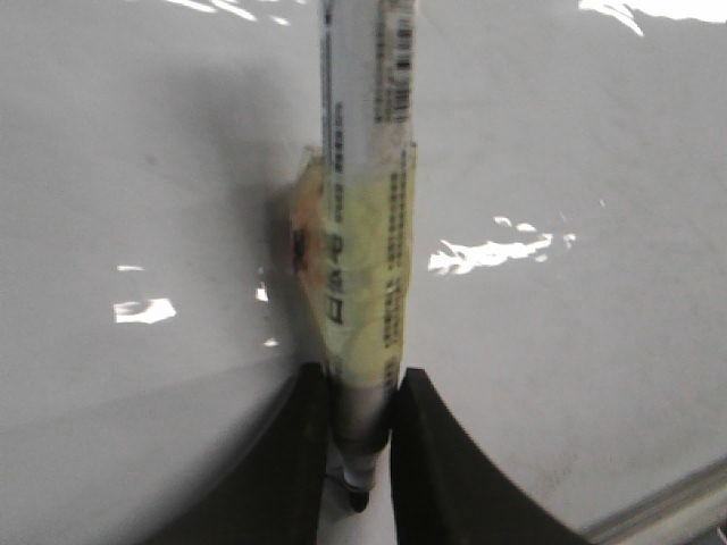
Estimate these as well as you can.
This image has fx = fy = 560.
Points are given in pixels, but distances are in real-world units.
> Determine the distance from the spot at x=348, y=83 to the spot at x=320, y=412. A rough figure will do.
approx. 5 cm
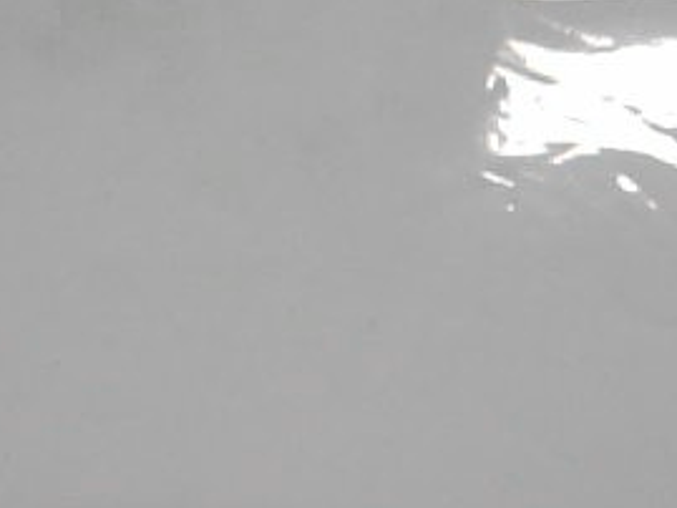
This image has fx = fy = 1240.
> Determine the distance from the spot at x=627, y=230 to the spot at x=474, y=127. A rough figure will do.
approx. 4 cm
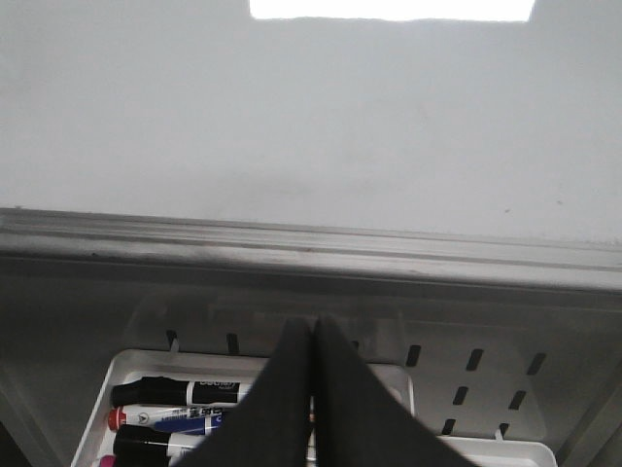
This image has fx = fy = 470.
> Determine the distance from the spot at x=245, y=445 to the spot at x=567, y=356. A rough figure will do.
approx. 29 cm
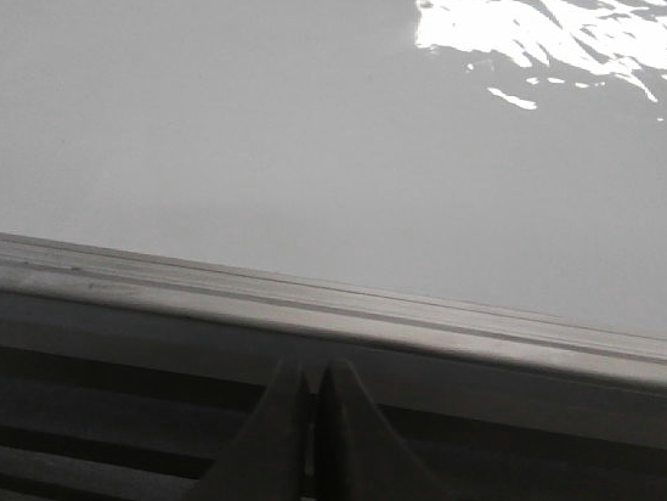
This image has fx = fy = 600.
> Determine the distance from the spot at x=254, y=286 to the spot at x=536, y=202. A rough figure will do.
approx. 10 cm
